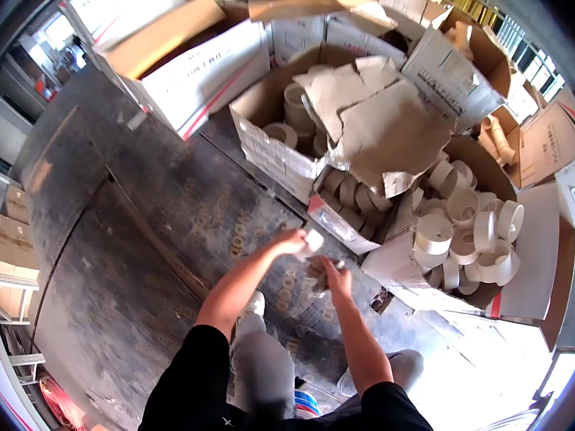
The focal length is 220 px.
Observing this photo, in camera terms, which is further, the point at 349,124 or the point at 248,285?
the point at 349,124

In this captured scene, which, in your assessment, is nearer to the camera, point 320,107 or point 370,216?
point 320,107

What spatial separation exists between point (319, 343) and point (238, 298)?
0.54m

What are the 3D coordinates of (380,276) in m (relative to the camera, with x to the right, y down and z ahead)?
(0.335, 0.220, 0.720)

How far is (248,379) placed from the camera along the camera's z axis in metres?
0.33

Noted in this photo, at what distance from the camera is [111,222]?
0.88m

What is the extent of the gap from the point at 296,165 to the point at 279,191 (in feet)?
1.04

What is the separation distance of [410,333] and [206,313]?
0.83 meters

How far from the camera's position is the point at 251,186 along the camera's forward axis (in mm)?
926

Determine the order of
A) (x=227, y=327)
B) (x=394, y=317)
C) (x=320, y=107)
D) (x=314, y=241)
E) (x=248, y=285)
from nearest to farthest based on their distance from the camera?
(x=227, y=327), (x=248, y=285), (x=320, y=107), (x=314, y=241), (x=394, y=317)

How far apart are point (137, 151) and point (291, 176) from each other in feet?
2.95

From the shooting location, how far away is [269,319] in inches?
31.03

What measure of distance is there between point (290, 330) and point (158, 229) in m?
0.72

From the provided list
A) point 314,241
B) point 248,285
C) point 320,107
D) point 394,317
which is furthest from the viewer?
point 394,317

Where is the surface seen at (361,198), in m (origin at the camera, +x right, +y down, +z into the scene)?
(0.247, -0.056, 0.707)

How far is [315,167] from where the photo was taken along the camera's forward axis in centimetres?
57.9

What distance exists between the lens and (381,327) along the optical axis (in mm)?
757

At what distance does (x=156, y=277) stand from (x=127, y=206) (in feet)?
1.35

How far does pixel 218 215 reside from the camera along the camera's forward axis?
0.89m

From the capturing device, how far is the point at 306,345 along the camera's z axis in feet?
2.46

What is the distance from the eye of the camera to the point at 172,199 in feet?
2.98

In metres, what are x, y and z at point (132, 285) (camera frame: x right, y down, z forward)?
(-0.712, 0.331, 0.798)

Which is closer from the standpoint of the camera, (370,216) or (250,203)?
(370,216)
